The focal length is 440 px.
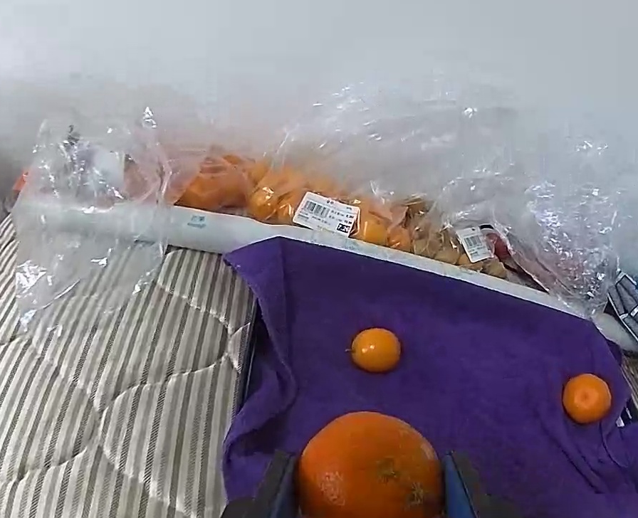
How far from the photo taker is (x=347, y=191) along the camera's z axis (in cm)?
44.0

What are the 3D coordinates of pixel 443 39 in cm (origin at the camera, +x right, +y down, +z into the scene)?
(12.5, -24.7, 42.3)

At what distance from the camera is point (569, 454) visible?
26.4 centimetres

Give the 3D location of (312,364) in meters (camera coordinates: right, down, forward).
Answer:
(-0.005, 0.072, 0.291)

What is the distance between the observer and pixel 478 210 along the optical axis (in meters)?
0.430

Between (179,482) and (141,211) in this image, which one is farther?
(141,211)

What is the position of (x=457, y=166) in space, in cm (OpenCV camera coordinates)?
(14.7, -10.6, 45.4)

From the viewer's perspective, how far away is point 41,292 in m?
0.253

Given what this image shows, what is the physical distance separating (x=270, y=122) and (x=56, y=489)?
0.383 meters

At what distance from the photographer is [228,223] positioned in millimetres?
360

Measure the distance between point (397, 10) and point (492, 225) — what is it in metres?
0.253

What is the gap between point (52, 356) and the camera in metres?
0.250

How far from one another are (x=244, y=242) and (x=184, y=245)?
0.175 ft

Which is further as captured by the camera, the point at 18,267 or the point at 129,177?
the point at 129,177

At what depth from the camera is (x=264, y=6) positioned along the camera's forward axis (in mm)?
400

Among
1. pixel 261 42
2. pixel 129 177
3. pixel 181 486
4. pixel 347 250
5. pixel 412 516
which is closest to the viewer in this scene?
pixel 412 516

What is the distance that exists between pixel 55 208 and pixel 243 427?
21.8 cm

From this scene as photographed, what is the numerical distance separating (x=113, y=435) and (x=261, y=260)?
0.525ft

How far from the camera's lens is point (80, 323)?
0.278m

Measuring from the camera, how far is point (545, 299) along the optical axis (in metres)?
0.392

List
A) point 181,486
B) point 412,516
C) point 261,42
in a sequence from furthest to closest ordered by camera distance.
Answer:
point 261,42 → point 181,486 → point 412,516

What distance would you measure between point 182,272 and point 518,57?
0.422 metres
